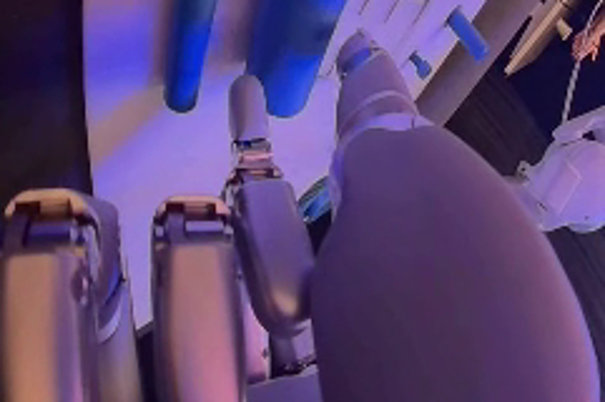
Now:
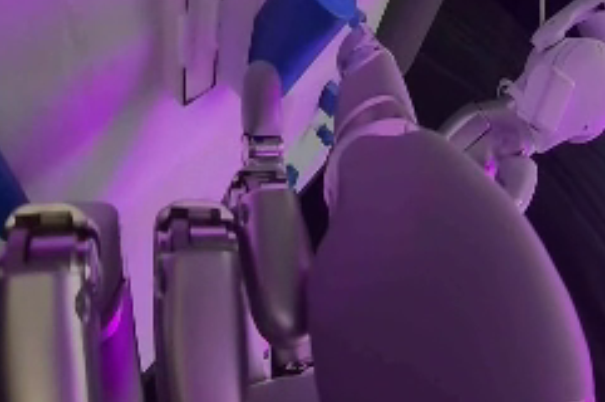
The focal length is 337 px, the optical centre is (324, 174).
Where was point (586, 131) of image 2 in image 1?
[586, 222]
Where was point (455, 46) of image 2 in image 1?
[477, 132]
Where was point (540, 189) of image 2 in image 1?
hidden
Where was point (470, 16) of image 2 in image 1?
[495, 108]
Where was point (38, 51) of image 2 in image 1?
out of view
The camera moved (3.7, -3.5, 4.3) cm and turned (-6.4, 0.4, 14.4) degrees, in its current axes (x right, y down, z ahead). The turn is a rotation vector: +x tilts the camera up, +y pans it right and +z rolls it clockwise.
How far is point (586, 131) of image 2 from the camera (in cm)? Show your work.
In image 1: (586, 222)
Lens distortion: too large to triangulate
Estimated depth ≈ 27.6 cm
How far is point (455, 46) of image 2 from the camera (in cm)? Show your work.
In image 1: (477, 132)
Lens distortion: too large to triangulate
Estimated depth ≈ 160.4 cm
